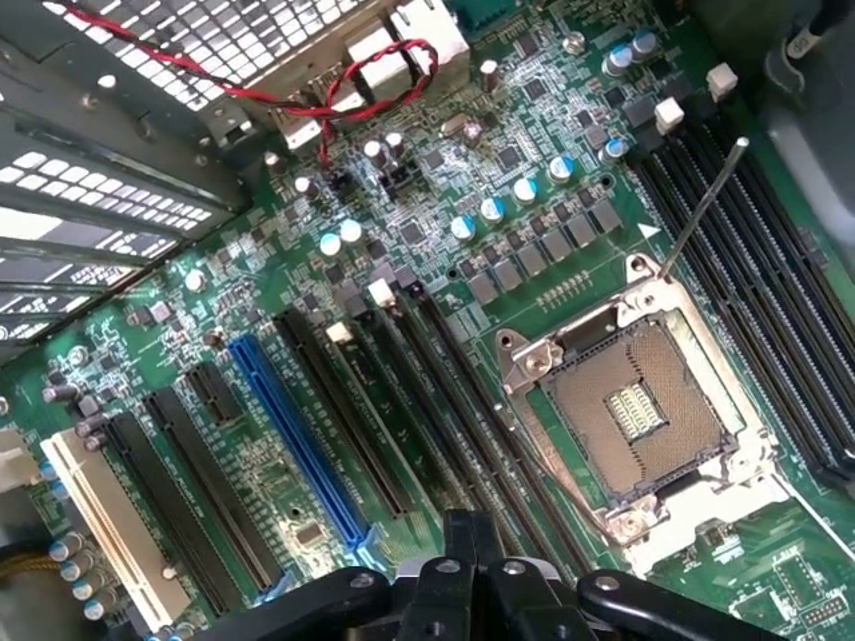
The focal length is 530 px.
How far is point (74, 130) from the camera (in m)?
0.116
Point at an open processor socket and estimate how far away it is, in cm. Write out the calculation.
Location: (640, 415)
Edge pixels: (549, 470), (728, 363)
Size in the image = sqrt((728 - 549)**2 + (470 - 363)**2) = 209 px
True size ~ 7.8 cm
Depth = focal length * true size / size in the image = 530 * 7.8 / 209 = 19.8 cm
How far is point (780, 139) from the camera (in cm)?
18.8
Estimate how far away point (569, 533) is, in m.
0.201
